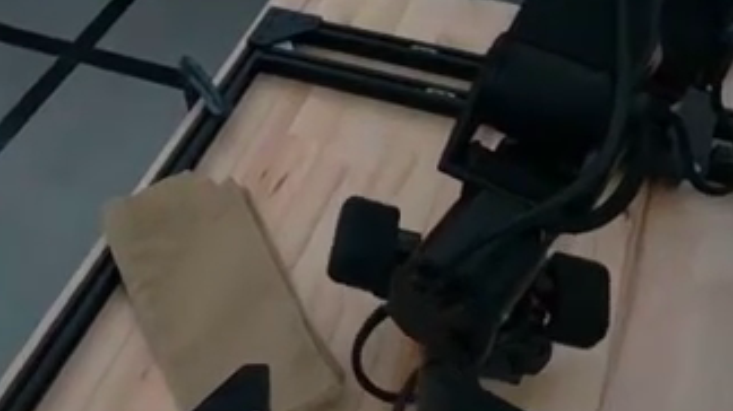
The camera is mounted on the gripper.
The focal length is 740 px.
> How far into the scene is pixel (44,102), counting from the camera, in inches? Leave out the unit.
79.5
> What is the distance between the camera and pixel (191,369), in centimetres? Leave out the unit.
54.2
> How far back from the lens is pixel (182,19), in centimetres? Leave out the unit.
228.8
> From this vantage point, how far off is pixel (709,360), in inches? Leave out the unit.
22.9
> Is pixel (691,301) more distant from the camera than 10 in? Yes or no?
yes
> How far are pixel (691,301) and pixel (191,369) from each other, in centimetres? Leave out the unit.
40.4
